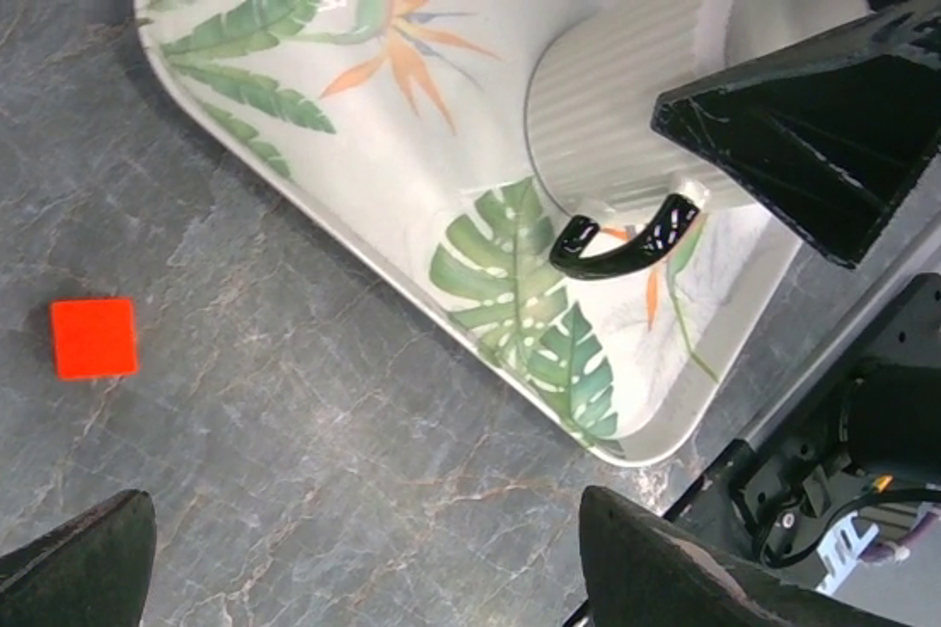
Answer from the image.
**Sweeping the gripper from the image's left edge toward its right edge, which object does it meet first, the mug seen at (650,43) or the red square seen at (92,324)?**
The red square.

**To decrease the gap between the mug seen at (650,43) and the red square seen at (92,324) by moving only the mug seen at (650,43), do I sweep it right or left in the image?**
Left.

